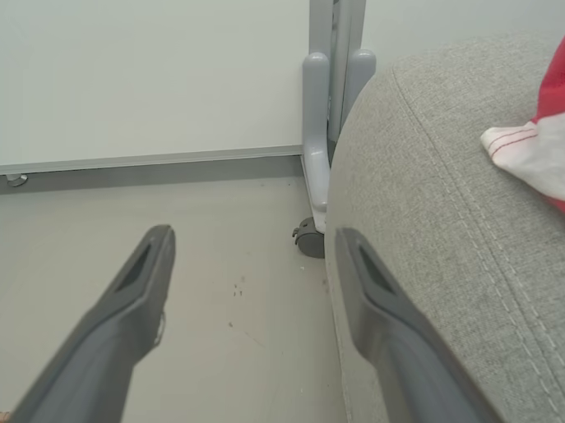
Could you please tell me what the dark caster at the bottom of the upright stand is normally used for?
It is normally used to let the stand roll across the floor.

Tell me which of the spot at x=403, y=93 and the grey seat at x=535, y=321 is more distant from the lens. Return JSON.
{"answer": "spot at x=403, y=93"}

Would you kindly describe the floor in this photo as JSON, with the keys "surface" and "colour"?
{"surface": "smooth floor", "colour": "grey"}

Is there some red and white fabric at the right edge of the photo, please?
Yes, there is some red and white fabric at the right edge.

